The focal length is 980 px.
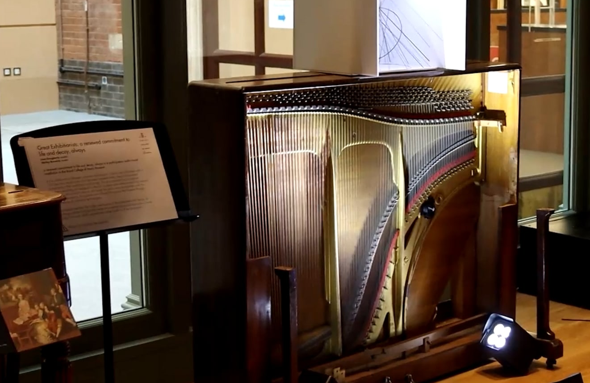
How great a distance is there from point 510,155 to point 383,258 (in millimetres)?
720

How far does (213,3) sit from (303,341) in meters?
1.36

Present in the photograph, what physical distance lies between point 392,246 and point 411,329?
0.36 metres

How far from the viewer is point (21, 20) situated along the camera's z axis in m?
3.38

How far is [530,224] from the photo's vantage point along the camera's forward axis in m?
5.07

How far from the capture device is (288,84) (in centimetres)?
319

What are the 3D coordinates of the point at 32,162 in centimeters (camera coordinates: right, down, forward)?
(-73, -8, 276)

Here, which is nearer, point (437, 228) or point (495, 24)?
point (437, 228)

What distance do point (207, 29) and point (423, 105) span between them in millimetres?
890

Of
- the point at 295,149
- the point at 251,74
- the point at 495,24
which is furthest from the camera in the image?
the point at 495,24

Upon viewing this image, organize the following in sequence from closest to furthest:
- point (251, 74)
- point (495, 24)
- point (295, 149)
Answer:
point (295, 149)
point (251, 74)
point (495, 24)

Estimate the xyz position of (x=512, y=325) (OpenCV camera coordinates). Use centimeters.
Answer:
(85, 53, 384)

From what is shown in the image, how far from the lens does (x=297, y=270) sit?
3409mm

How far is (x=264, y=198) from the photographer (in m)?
3.24

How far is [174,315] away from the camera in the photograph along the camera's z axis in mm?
3792

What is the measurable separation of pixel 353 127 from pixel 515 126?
817 mm

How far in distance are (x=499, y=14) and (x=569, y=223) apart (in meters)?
1.11

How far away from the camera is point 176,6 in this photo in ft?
12.0

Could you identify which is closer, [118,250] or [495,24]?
[118,250]

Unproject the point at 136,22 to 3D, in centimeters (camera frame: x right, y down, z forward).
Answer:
(-59, -62, 362)

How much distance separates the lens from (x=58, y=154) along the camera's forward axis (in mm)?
2808

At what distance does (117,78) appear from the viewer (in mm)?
3654

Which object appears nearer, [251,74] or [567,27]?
[251,74]
